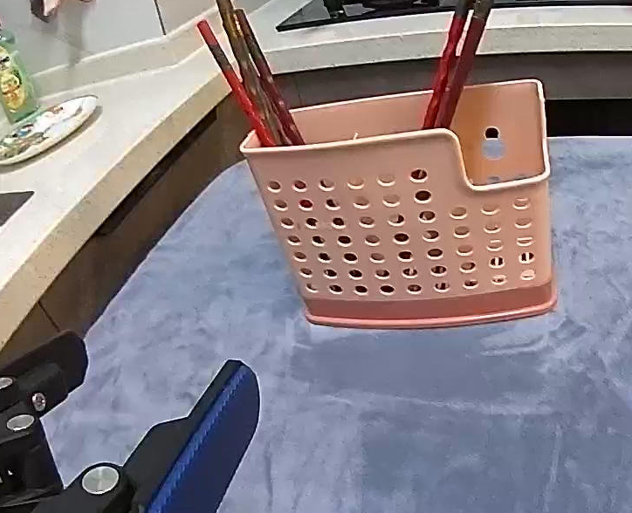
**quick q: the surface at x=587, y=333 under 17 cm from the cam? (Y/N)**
N.

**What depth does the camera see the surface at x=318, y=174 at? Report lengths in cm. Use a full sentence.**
The surface at x=318, y=174 lies at roughly 31.8 cm from the camera.

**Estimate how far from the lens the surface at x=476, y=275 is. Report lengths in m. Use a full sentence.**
Seen from the camera, the surface at x=476, y=275 lies at a depth of 0.337 m.

